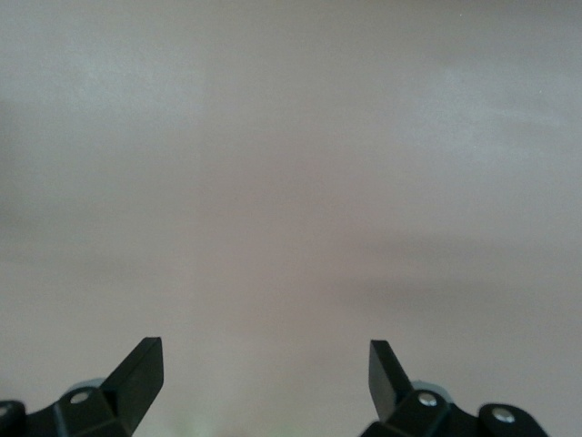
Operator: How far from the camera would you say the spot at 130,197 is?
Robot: Depth: 549 millimeters.
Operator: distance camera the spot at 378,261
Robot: 586 millimeters, roughly.
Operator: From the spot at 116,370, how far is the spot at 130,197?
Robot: I'd say 477 millimeters.
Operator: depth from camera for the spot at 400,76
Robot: I'd say 527 millimeters.
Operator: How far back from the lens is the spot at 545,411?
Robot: Roughly 657 millimeters from the viewpoint.
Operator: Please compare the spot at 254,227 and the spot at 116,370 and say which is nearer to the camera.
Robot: The spot at 116,370, I think.
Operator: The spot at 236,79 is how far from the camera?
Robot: I'd say 520 millimeters.
